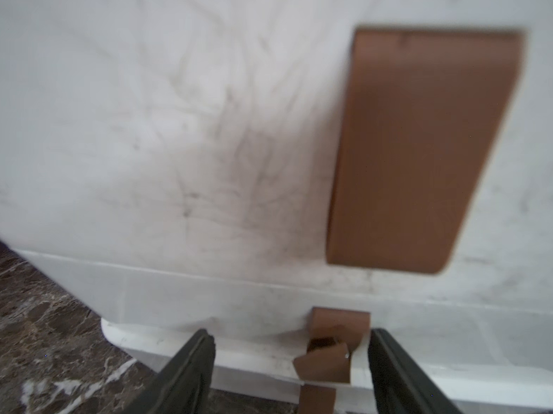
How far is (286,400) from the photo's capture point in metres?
0.16

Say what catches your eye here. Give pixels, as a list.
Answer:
- small brown tab handle [339,322]

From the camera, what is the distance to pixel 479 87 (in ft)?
0.13

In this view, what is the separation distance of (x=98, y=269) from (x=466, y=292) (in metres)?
0.13

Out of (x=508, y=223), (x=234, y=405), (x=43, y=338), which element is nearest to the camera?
(x=508, y=223)

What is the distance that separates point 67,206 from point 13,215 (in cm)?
2.4

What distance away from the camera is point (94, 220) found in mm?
73

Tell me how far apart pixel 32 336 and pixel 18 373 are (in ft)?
0.09

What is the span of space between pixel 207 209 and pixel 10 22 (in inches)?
1.91

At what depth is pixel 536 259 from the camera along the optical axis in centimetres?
5.9

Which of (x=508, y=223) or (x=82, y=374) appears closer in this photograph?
(x=508, y=223)

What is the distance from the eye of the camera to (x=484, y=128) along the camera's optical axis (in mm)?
41

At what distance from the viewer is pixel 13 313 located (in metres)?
0.24

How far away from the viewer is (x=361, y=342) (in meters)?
0.09

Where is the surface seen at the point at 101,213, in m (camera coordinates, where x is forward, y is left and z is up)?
(0.070, 0.049, -0.002)

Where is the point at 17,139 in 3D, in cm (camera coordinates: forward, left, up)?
(6.2, 6.3, 1.5)

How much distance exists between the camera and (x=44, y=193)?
7.1cm

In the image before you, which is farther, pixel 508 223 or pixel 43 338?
pixel 43 338
